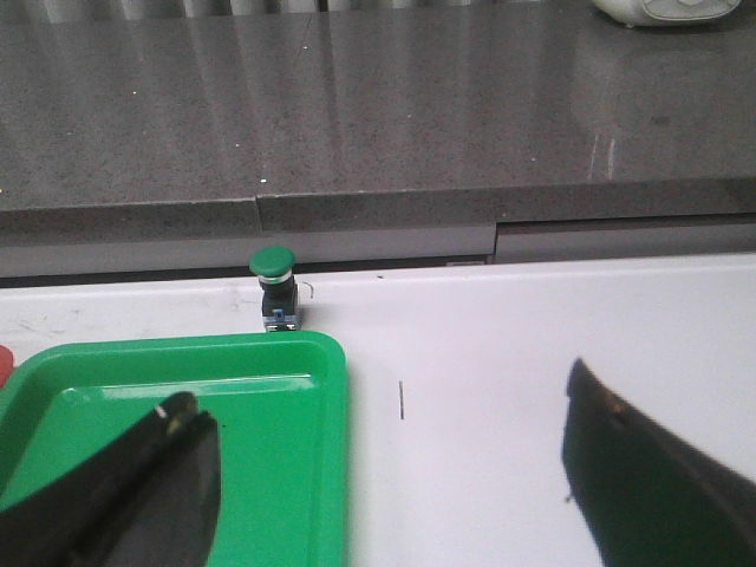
If the camera were rotated 180 degrees about its viewing axis, would the green button at (x=274, y=260) appear to the right of the gripper?
yes
Would a small leftward shift of the gripper, as seen by the wrist camera, take it toward or away from the green button at (x=274, y=260)?
toward
